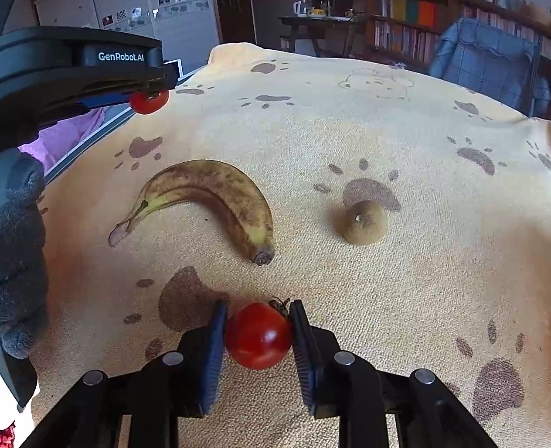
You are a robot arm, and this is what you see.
Can you tell how far the brown round fruit at 364,228 is from the camera?
14.8 centimeters.
By what amount is the yellow paw-print blanket at 412,139 deeper than the tomato at 259,336?
13.4 centimeters.
Between the yellow paw-print blanket at 412,139 and the spotty banana at 215,200, what's the distance?
19.7 centimeters.
Looking at this photo, would you say the surface at 117,132 is nearer to the camera than the surface at 52,271? (Y/N)
N.
The spotty banana at 215,200 and the surface at 322,31: which of them is farther from the lens?
The surface at 322,31.
